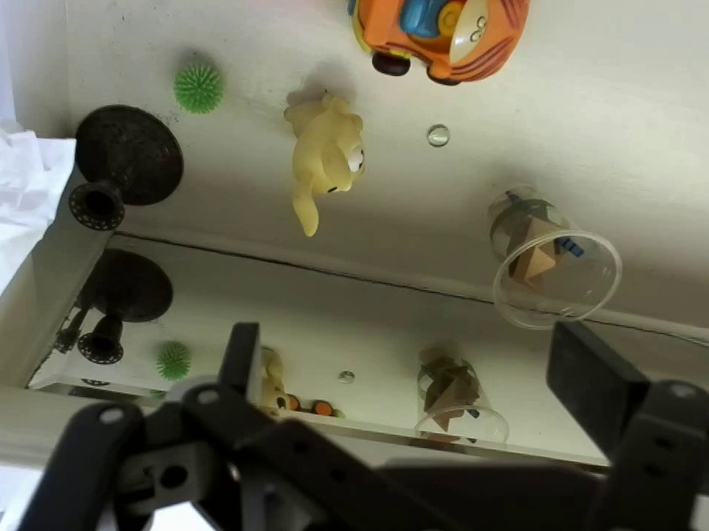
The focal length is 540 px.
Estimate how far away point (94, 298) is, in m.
0.540
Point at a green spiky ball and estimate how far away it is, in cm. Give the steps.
Pixel: (199, 85)
Endpoints: (173, 88), (223, 88)
Apparent size = 223 - 173 = 50 px
True size ≈ 3.8 cm
Distance = focal length * true size / apparent size = 540 * 3.8 / 50 = 41.0 cm
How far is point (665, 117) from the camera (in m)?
0.449
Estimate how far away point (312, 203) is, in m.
0.372
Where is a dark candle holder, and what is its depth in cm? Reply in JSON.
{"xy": [130, 163], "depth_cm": 47.6}
